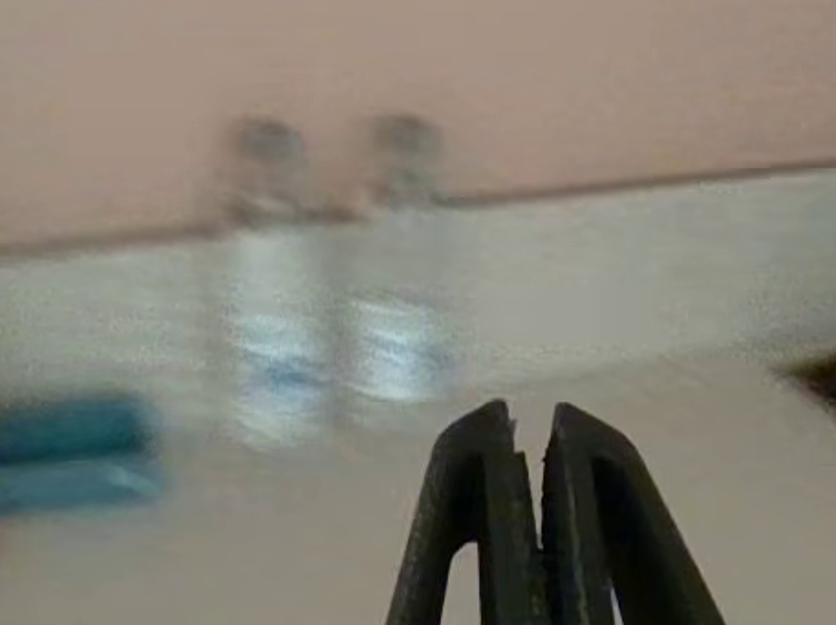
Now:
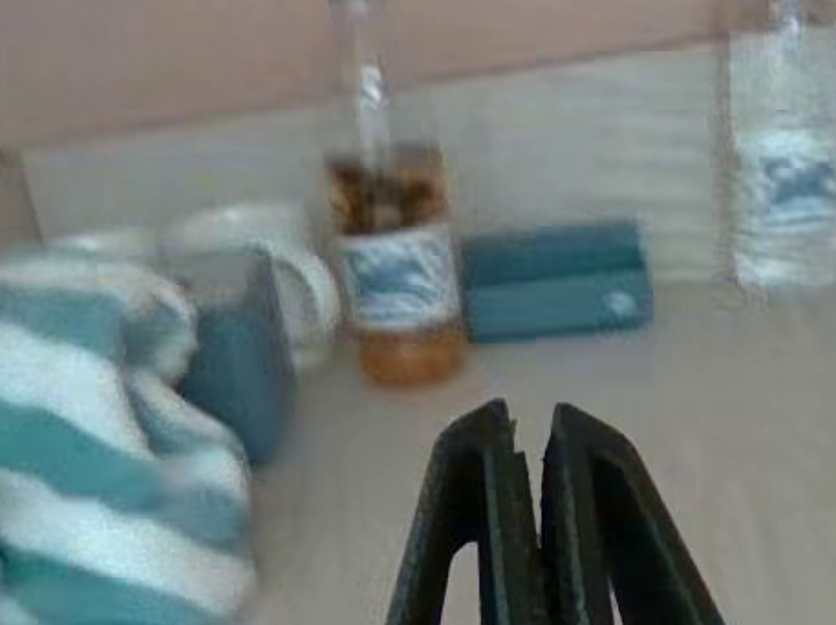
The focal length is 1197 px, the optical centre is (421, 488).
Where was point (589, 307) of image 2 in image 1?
[110, 488]
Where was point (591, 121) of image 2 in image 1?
[95, 301]
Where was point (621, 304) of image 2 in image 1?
[139, 484]
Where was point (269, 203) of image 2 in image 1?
out of view
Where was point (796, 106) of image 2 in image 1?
[281, 306]
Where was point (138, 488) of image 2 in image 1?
out of view
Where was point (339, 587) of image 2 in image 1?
out of view
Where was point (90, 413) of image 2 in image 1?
out of view
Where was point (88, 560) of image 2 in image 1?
out of view
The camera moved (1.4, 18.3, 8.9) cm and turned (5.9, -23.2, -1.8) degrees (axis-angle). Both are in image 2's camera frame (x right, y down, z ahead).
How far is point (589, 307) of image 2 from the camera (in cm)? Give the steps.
Same point in image 1: (110, 488)
Lens distortion: small
With the camera's turn undone = (110, 488) rotated by (-5.9, 23.2, 1.8) degrees = (601, 610)
Parallax in y = 610 − 307 = 303 px
Pixels from centre = 610 − 488 = 122 px
Depth = (focal length × move down − pixels from centre × move ahead) ÷ parallax = (1197 × 18.3 − 122 × 8.9) ÷ 303 = (21905.1 − 1085.8) ÷ 303 = 20819.3 ÷ 303 = 68.7 cm
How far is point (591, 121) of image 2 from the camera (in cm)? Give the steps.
Same point in image 1: (95, 301)
Lens distortion: small
With the camera's turn undone = (95, 301) rotated by (-5.9, 23.2, 1.8) degrees = (594, 428)
Parallax in y = 428 − 121 = 307 px
Pixels from centre = 428 − 488 = -60 px
Depth = (focal length × move down − pixels from centre × move ahead) ÷ parallax = (1197 × 18.3 − (-60) × 8.9) ÷ 307 = (21905.1 − (-534)) ÷ 307 = 22439.1 ÷ 307 = 73.1 cm
